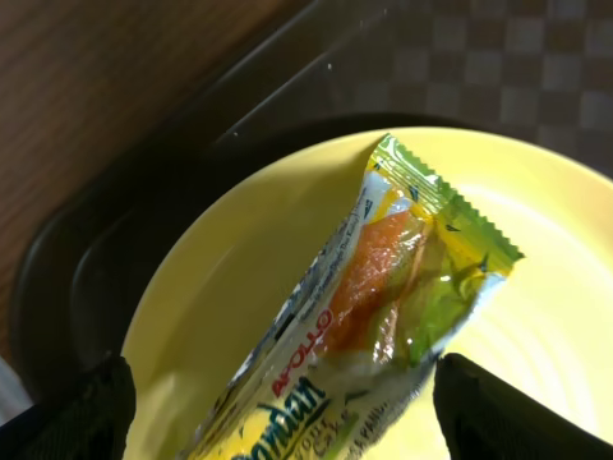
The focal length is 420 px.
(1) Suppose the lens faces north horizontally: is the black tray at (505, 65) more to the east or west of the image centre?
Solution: east
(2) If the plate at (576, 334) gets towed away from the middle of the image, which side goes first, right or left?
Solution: right
